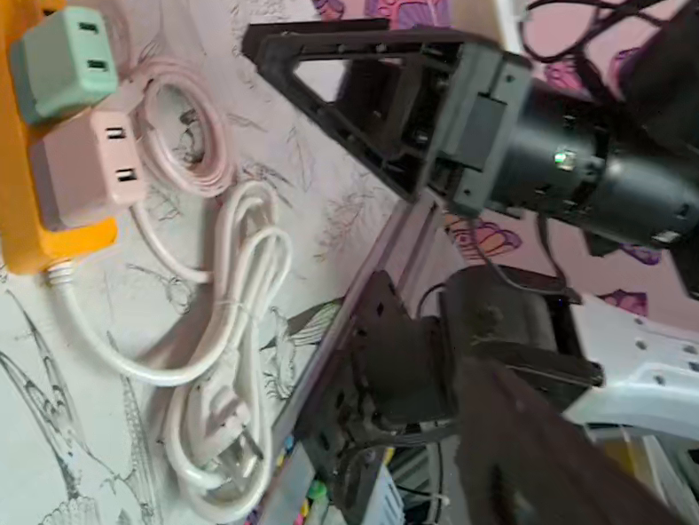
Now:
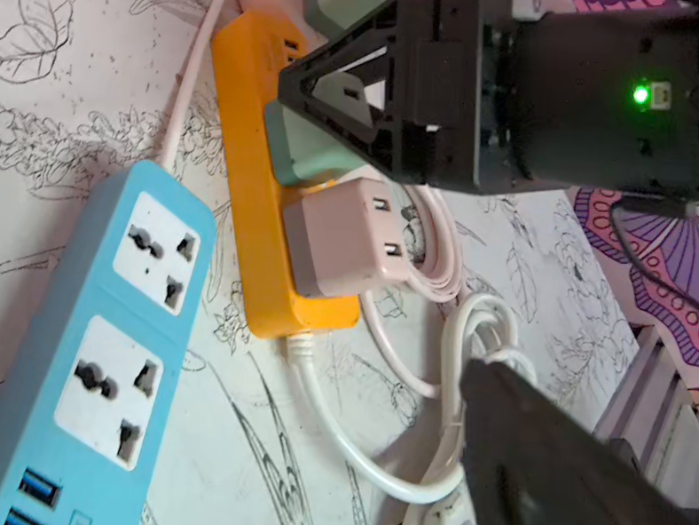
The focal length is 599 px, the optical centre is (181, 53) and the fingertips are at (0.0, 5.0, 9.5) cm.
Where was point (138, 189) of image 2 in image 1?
out of view
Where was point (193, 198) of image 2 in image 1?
out of view
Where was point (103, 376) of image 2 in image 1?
out of view
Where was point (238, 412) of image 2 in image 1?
out of view
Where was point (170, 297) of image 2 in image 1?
out of view
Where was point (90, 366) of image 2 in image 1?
out of view
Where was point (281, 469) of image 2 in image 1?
[46, 389]
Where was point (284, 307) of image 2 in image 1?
[34, 244]
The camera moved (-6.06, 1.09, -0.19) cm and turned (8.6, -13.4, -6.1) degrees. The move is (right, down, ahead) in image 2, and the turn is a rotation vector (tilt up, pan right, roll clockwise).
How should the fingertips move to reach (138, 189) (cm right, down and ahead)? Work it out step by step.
In image 1: out of view, so can't triangulate
Estimated depth ≈ 23.7 cm
Right of the camera ≈ -1.7 cm
Down from the camera ≈ 5.1 cm
Offset = (right, down, depth) − fingertips = (-1.7, 5.1, 23.7) − (0.0, 5.0, 9.5) = (-1.7, 0.1, 14.2) cm
Would the fingertips close on that exact spot? no
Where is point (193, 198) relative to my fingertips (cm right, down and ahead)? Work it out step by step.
In image 1: out of view, so can't triangulate
Estimated depth ≈ 25.2 cm
Right of the camera ≈ 0.5 cm
Down from the camera ≈ 5.7 cm
Offset = (right, down, depth) − fingertips = (0.5, 5.7, 25.2) − (0.0, 5.0, 9.5) = (0.5, 0.7, 15.7) cm
Would the fingertips close on that exact spot? no
